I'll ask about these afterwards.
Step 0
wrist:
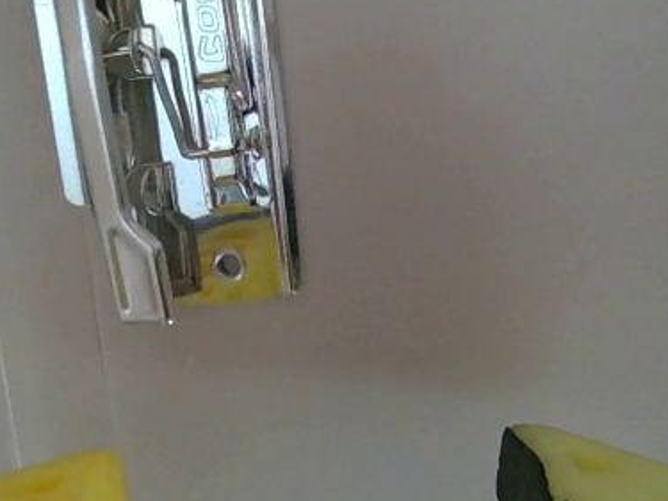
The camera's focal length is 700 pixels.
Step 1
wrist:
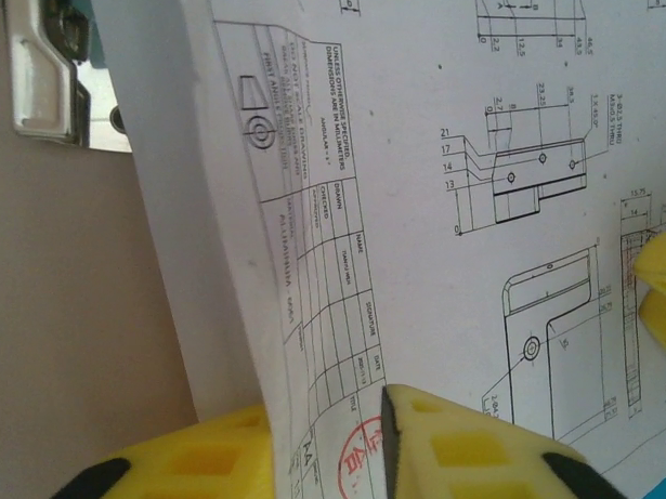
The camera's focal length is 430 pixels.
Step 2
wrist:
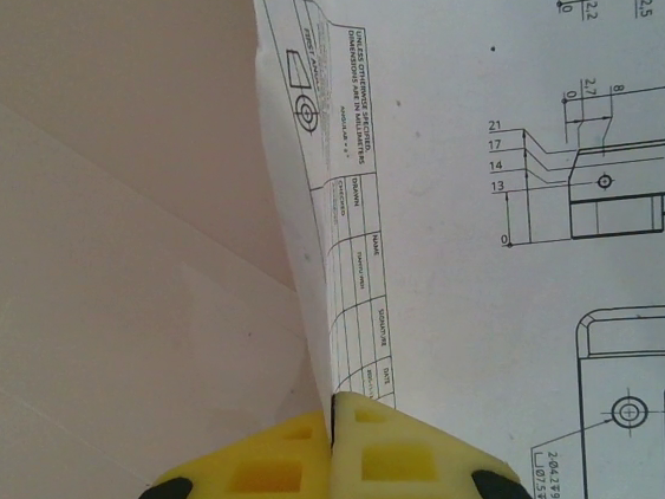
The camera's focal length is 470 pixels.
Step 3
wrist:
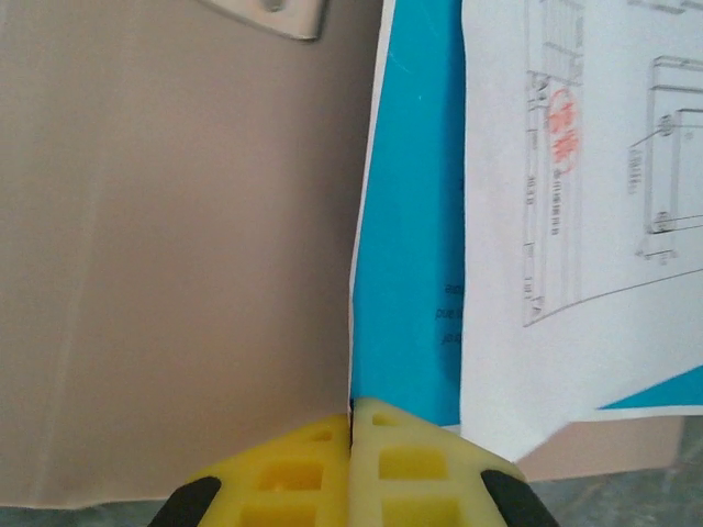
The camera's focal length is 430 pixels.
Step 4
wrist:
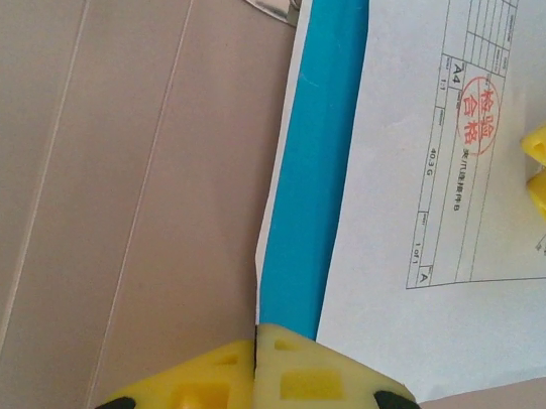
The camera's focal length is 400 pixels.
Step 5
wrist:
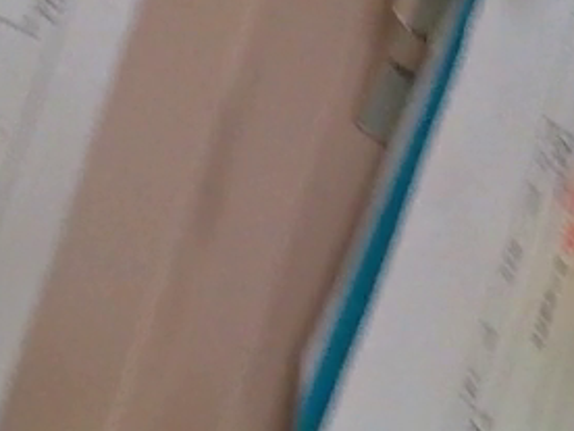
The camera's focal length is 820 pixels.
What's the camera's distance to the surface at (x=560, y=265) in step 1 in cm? Estimated at 14.8 centimeters.
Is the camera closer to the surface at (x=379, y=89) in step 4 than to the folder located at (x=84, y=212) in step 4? No
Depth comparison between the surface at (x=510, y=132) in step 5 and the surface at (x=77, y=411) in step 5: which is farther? The surface at (x=510, y=132) in step 5 lies farther out.
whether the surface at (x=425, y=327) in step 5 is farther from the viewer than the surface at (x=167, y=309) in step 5 Yes
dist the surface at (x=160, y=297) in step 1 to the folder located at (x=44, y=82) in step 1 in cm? approx 4.9 centimeters
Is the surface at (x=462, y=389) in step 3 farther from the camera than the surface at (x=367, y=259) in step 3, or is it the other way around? The surface at (x=462, y=389) in step 3 is more distant.
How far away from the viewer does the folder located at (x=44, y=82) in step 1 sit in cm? Roughly 8.2 centimeters.
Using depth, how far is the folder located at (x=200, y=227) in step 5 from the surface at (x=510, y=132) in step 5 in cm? Around 7.6 centimeters, point to point.
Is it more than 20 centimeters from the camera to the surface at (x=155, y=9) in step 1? No
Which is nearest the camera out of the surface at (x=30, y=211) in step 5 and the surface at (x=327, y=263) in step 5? Closer: the surface at (x=30, y=211) in step 5
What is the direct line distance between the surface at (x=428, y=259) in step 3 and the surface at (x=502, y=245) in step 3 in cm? About 2.8 centimeters, straight-line.
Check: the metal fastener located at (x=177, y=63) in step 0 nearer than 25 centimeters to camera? Yes
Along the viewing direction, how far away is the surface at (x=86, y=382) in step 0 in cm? The surface at (x=86, y=382) in step 0 sits about 12.6 centimeters away.
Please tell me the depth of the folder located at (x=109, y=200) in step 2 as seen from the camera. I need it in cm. Around 13.0 centimeters.
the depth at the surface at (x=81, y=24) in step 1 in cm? 8.4 centimeters or so.
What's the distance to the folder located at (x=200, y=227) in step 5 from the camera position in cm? I'd say 15.2 centimeters.
